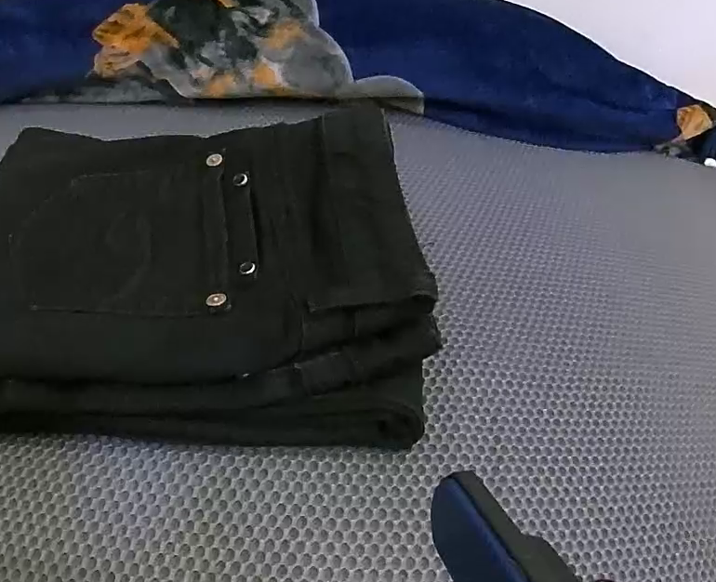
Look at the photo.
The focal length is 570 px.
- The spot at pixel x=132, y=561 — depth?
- 7.4 inches
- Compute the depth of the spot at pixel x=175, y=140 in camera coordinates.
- 13.4 inches
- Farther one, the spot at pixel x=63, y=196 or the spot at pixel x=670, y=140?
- the spot at pixel x=670, y=140
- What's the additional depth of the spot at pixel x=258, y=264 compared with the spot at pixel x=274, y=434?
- 1.7 inches
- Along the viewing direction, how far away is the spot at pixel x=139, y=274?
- 10.5 inches
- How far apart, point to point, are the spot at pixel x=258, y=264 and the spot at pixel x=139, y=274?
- 2.3 inches
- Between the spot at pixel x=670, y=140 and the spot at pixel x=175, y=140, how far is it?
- 18.6 inches
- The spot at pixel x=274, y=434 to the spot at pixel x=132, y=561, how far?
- 3.1 inches
